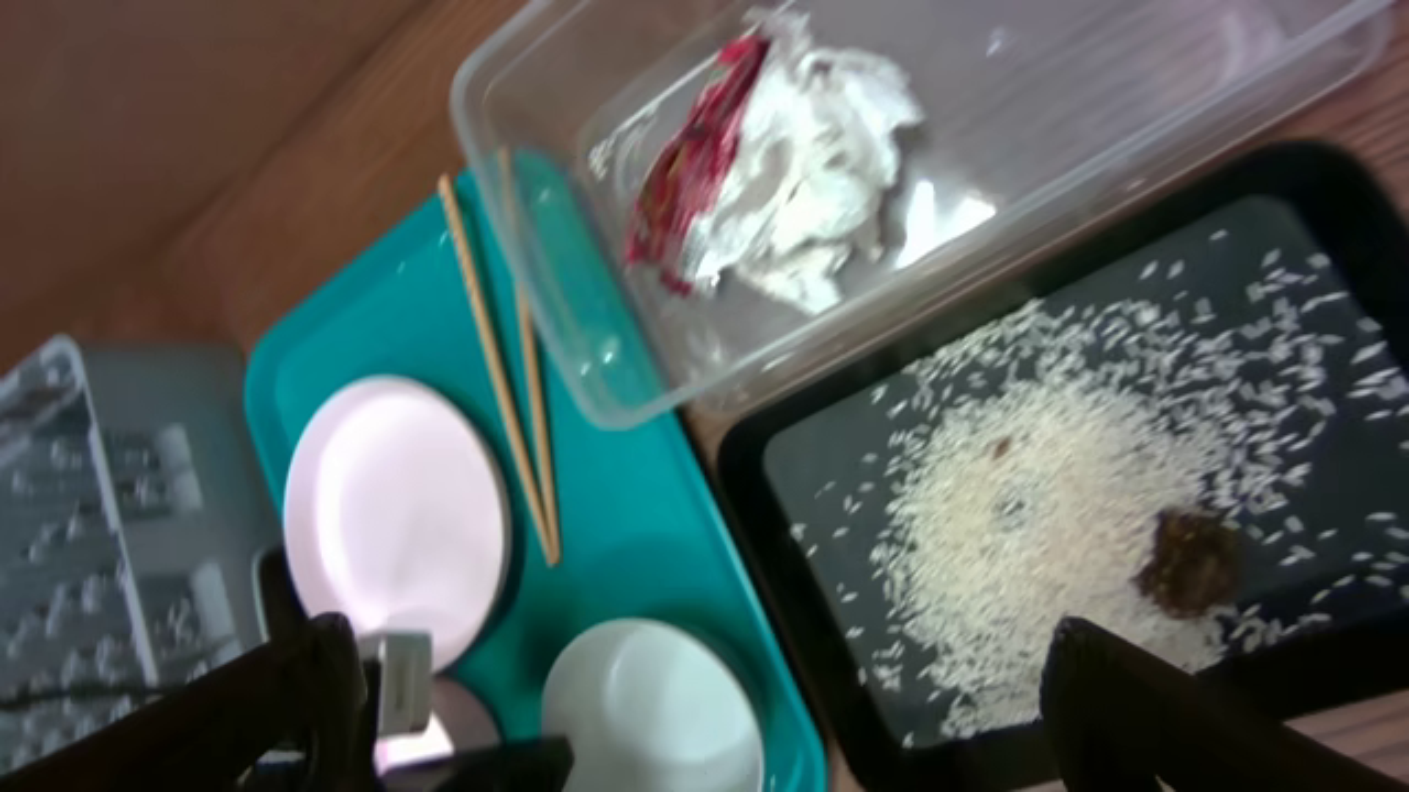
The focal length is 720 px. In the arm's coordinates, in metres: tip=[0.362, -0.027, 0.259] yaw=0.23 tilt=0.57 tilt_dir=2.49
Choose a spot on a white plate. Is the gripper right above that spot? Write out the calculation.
White plate: pixel (392, 491)
Spot straight below the gripper: (912, 468)
Offset right in the image ≈ -0.328 m
Offset up in the image ≈ -0.030 m
Image right, in the arm's axes = (cos(yaw), sin(yaw)) = (cos(0.23), sin(0.23)) = (0.974, 0.228)
Image up, in the arm's axes = (-sin(yaw), cos(yaw)) = (-0.228, 0.974)
Move = offset right * image right + offset up * image up = -0.328 * (0.974, 0.228) + (-0.030) * (-0.228, 0.974) = (-0.313, -0.104) m
Target = tip + move = (0.362, -0.027) + (-0.313, -0.104) = (0.049, -0.131) m
Length of the move = sqrt((-0.313)^2 + (-0.104)^2) = 0.330 m
Lined up (within 0.02 m)? 0.330 >= 0.02, so no
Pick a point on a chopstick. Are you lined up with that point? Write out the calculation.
Chopstick: pixel (443, 185)
Spot straight below the gripper: (912, 468)
Offset right in the image ≈ -0.269 m
Offset up in the image ≈ 0.159 m
Image right, in the arm's axes = (cos(yaw), sin(yaw)) = (cos(0.23), sin(0.23)) = (0.974, 0.228)
Image up, in the arm's axes = (-sin(yaw), cos(yaw)) = (-0.228, 0.974)
Move = offset right * image right + offset up * image up = -0.269 * (0.974, 0.228) + 0.159 * (-0.228, 0.974) = (-0.298, 0.094) m
Target = tip + move = (0.362, -0.027) + (-0.298, 0.094) = (0.064, 0.067) m
Length of the move = sqrt((-0.298)^2 + 0.094^2) = 0.312 m
Lined up (within 0.02 m)? 0.312 >= 0.02, so no
